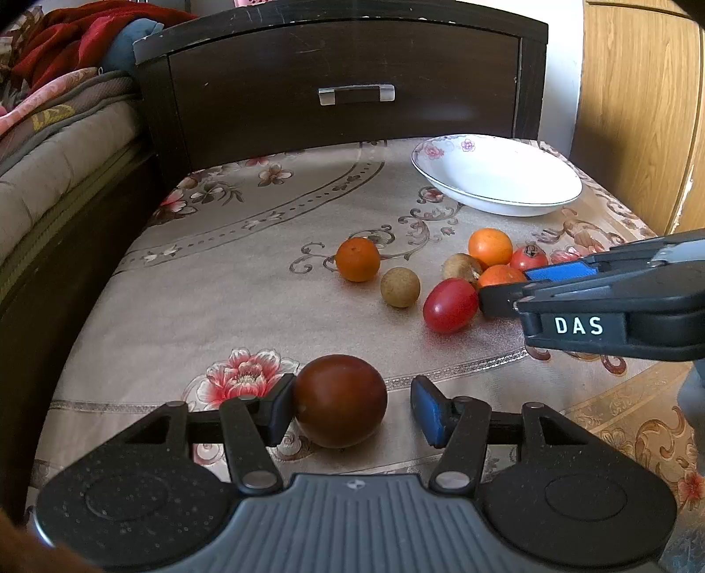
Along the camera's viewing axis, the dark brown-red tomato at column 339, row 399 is 127 millimeters out.
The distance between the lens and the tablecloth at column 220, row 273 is 244 millimeters.
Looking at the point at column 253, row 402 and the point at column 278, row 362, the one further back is the point at column 278, row 362.
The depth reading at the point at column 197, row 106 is 320 millimeters.
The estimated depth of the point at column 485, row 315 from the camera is 200 millimeters.
